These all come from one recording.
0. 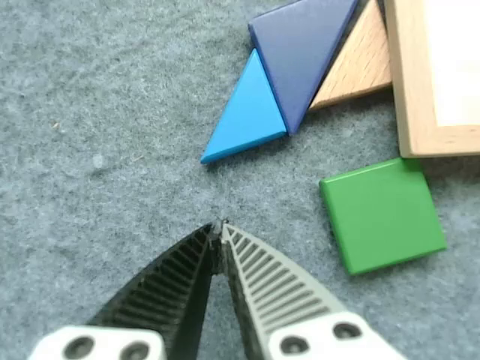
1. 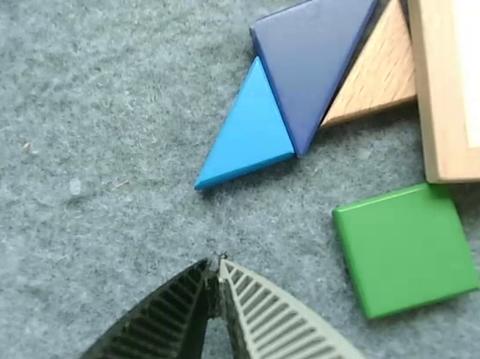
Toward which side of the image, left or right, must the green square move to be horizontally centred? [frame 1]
left
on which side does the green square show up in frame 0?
right
